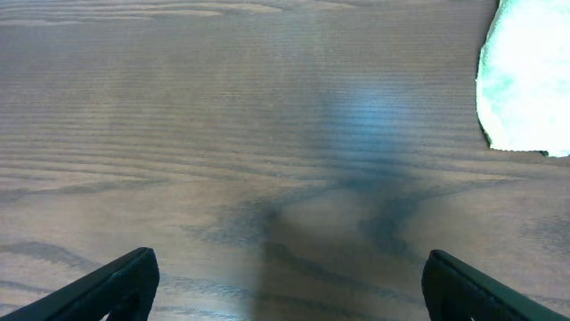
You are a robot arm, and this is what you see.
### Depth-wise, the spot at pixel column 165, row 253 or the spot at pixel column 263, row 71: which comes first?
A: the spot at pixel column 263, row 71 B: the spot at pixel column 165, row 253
B

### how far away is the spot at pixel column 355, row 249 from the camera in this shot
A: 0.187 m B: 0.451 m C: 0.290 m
A

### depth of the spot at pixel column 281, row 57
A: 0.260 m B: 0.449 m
A

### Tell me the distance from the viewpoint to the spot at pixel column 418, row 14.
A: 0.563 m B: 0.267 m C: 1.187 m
B

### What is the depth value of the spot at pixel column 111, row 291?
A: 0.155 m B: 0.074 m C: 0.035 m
B

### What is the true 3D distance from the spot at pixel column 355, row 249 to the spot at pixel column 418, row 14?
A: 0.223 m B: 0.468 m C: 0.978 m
A

